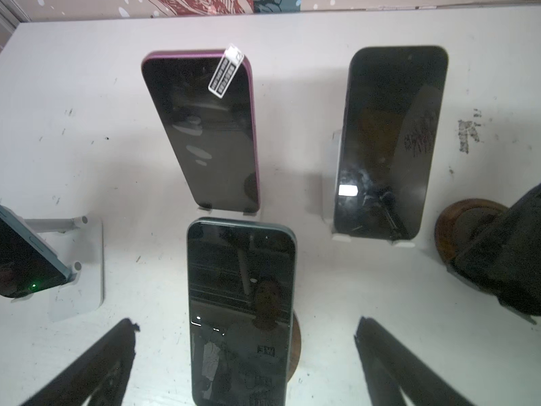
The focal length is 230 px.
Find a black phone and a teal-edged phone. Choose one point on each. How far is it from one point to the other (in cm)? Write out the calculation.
Black phone: pixel (388, 140), depth ≈ 19.1 cm
Teal-edged phone: pixel (241, 309), depth ≈ 15.2 cm
Offset in the image plane ≈ 16.7 cm
Depth offset = 19.1 - 15.2 = 3.9 cm
Straight-line distance = √(offset in the image plane² + depth offset²) = √(16.7² + 3.9²) = 17.1 cm
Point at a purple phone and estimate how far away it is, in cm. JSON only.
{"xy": [202, 134], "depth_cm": 17.4}
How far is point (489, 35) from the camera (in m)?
0.33
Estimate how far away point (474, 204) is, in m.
0.25
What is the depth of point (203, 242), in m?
0.15
